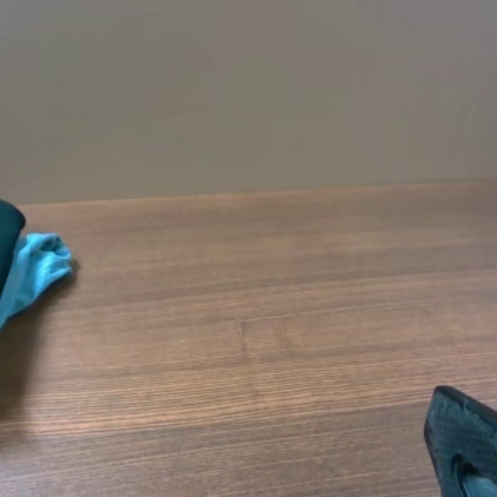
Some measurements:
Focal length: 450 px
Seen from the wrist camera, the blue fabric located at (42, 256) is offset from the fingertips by 160 millimeters to the left.
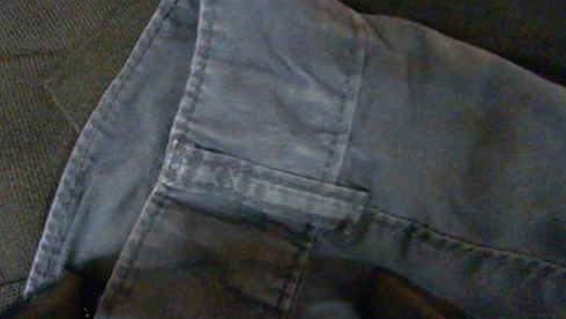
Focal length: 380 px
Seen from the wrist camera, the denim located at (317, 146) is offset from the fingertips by 20 millimeters to the right.
